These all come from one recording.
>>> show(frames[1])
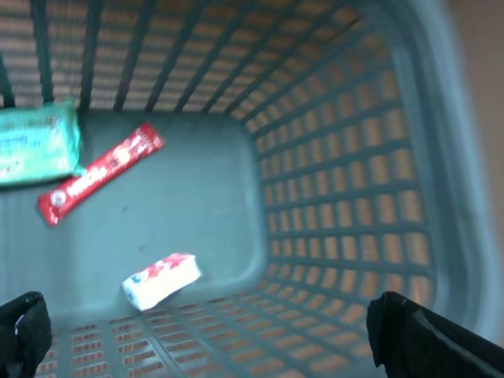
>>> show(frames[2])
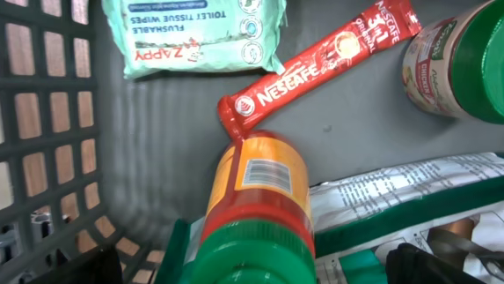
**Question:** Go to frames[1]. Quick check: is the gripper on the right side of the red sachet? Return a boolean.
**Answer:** true

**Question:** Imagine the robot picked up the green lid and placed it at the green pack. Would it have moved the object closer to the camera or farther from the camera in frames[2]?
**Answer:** farther

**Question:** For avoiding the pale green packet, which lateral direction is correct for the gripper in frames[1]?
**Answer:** right

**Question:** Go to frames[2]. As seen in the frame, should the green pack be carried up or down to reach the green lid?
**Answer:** down

